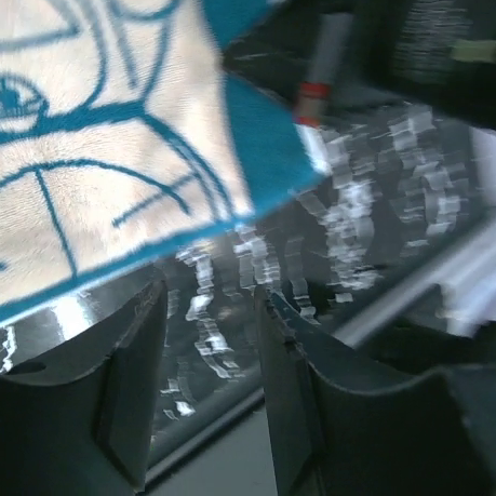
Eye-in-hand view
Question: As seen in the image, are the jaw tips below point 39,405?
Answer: No.

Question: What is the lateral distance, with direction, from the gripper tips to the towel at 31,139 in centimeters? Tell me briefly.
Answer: Something like 10.8 cm left.

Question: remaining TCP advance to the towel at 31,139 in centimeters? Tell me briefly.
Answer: Around 12.3 cm to go.

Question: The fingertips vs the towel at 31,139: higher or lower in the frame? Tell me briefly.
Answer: In the frame, the fingertips appear lower than the towel at 31,139.

